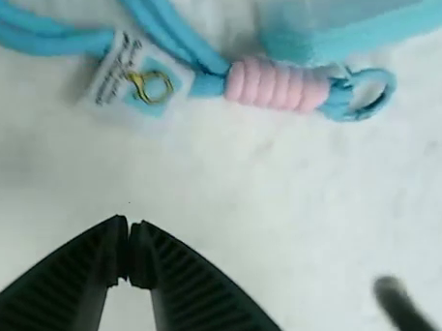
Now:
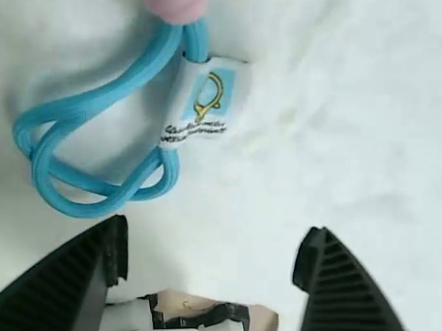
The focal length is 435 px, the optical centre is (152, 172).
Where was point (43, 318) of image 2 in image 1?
on the gripper
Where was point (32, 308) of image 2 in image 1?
on the gripper
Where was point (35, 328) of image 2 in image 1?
on the gripper
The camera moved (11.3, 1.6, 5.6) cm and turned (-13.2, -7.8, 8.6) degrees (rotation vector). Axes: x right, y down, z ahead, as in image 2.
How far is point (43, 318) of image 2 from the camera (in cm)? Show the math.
Same point in image 1: it moves with the camera, so can't triangulate
Estimated depth ~ 9.5 cm
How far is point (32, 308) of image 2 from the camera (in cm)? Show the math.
Same point in image 1: it moves with the camera, so can't triangulate
Estimated depth ~ 9.7 cm
